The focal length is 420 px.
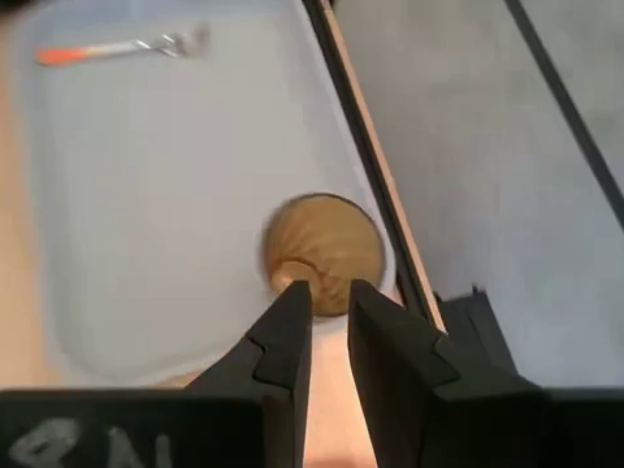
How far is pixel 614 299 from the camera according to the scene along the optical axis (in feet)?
4.760

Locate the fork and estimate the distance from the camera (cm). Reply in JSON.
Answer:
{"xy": [126, 48], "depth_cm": 50.3}

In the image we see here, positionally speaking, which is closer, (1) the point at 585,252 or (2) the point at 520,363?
(2) the point at 520,363

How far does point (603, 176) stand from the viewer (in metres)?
1.594

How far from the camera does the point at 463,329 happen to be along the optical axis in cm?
80.1

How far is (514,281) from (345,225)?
125.9 cm

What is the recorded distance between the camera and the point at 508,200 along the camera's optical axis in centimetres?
149.4

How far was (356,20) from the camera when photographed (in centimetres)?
162.2

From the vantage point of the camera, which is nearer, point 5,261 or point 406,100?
point 5,261

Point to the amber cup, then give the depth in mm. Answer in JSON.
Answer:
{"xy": [320, 241], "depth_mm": 329}

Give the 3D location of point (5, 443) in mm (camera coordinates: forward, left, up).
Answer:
(33, 25, -17)

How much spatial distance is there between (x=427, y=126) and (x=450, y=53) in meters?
0.351

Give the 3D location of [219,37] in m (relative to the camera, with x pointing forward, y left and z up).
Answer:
(0.531, 0.119, 0.251)

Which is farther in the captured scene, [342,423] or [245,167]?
[245,167]

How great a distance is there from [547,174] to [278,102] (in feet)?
4.463

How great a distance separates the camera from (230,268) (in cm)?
44.8

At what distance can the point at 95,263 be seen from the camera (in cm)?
42.5

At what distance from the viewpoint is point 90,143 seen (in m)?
0.461

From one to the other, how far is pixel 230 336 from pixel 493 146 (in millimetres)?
1402
